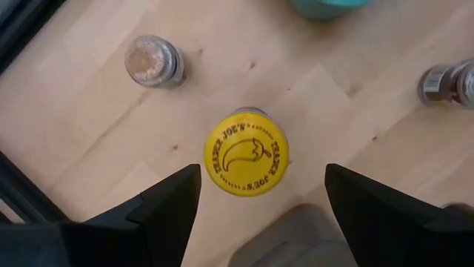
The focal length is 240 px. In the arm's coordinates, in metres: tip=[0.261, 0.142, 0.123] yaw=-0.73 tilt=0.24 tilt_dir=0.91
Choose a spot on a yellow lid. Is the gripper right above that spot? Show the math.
Yellow lid: at (246, 149)
Where the gripper would land: (258, 165)
Gap right in the image ≈ -0.006 m
Gap up in the image ≈ 0.010 m
Image right, in the arm's axes = (cos(yaw), sin(yaw)) = (cos(-0.73), sin(-0.73)) = (0.745, -0.667)
Image up, in the arm's axes = (-sin(yaw), cos(yaw)) = (0.667, 0.745)
Move = gap right * image right + gap up * image up = -0.006 * (0.745, -0.667) + 0.010 * (0.667, 0.745) = (0.002, 0.011) m
Target = tip + move = (0.261, 0.142) + (0.002, 0.011) = (0.263, 0.153) m
Distance to move = sqrt(0.002^2 + 0.011^2) = 0.011 m
Lined up (within 0.02 m)? 0.011 < 0.02, so yes
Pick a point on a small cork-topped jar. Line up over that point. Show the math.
Small cork-topped jar: at (153, 58)
Where the gripper would land: (258, 165)
Gap right in the image ≈ -0.074 m
Gap up in the image ≈ 0.069 m
Image right, in the arm's axes = (cos(yaw), sin(yaw)) = (cos(-0.73), sin(-0.73)) = (0.745, -0.667)
Image up, in the arm's axes = (-sin(yaw), cos(yaw)) = (0.667, 0.745)
Move = gap right * image right + gap up * image up = -0.074 * (0.745, -0.667) + 0.069 * (0.667, 0.745) = (-0.009, 0.101) m
Target = tip + move = (0.261, 0.142) + (-0.009, 0.101) = (0.252, 0.243) m
Distance to move = sqrt((-0.009)^2 + 0.101^2) = 0.101 m
Already lined up (within 0.02 m)? 0.101 >= 0.02, so no
